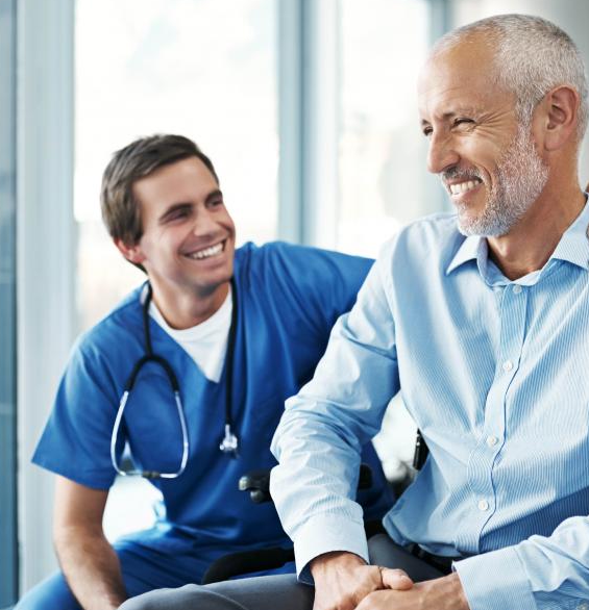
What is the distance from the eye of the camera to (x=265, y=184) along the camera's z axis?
298cm

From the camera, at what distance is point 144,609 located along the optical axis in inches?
41.5

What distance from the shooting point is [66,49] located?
1.98m

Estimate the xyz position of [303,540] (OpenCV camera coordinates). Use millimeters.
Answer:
(13, 316, 1171)

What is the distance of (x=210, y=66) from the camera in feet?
8.98

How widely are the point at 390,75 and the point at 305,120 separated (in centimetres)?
67

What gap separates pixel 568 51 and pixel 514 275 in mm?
330

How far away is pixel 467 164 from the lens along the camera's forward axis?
127 centimetres

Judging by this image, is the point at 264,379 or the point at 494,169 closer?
the point at 494,169

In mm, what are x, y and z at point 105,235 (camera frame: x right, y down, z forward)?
(-498, -183, 2311)

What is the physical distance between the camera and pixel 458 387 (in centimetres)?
127

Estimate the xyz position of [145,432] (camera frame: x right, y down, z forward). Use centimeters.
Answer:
(-27, 23, 159)

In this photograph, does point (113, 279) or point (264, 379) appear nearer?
point (264, 379)

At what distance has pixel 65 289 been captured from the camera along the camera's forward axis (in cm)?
200

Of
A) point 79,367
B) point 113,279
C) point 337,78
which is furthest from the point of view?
point 337,78

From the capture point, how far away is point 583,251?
3.96 feet

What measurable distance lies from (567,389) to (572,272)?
0.17 m

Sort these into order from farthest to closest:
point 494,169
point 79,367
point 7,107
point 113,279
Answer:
point 113,279 > point 7,107 > point 79,367 > point 494,169

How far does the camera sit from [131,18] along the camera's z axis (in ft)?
8.00

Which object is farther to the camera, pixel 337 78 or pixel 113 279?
pixel 337 78

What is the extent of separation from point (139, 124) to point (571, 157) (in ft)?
4.97

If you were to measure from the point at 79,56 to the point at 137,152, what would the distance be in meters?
0.63

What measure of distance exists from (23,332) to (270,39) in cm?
151
